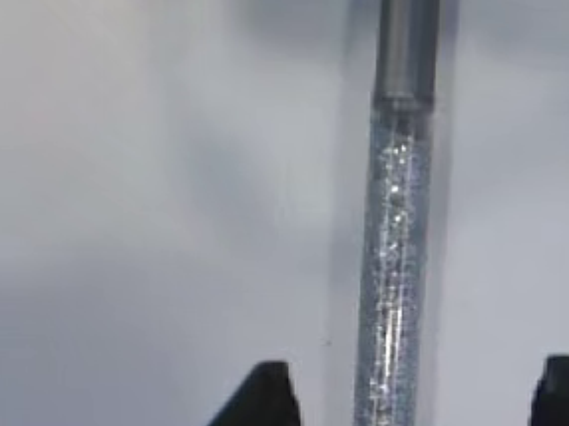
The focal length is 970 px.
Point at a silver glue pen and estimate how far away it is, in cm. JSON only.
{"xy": [398, 194], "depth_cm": 21.4}
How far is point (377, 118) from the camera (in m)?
0.213
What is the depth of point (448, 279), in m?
0.229
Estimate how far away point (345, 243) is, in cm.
22.9
